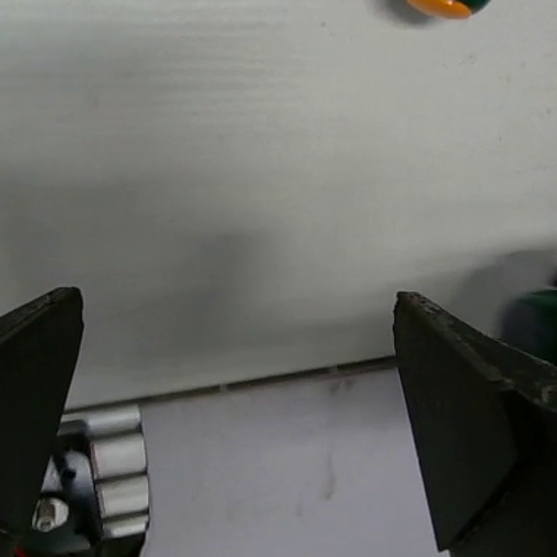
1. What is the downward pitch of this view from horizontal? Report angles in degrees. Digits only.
54
